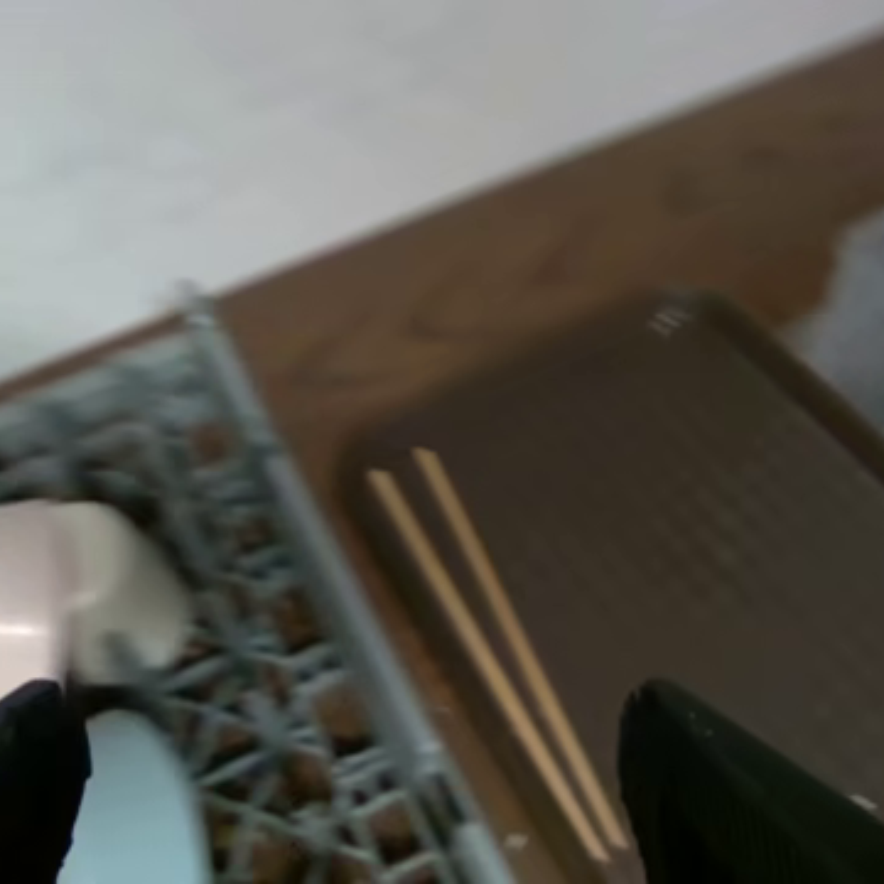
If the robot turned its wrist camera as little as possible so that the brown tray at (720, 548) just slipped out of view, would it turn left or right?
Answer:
left
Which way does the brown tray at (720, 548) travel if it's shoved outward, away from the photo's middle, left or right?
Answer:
right
